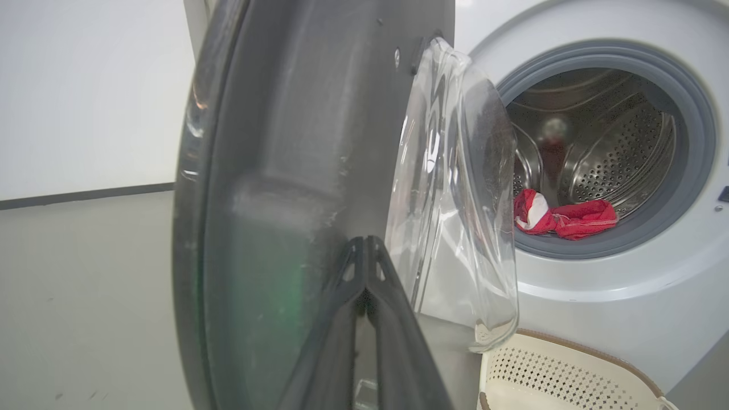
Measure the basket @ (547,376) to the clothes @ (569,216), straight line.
~333 mm
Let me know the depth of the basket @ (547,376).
The camera is 560 mm from the basket @ (547,376).
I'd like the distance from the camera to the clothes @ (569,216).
It's 545 mm away.
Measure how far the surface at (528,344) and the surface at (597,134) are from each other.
I get 531 mm.
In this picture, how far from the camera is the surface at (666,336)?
Roughly 443 mm from the viewpoint.
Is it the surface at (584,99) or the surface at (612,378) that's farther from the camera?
It would be the surface at (584,99).
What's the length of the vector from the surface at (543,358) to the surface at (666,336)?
I get 205 mm.
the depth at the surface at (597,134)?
The depth is 656 mm.
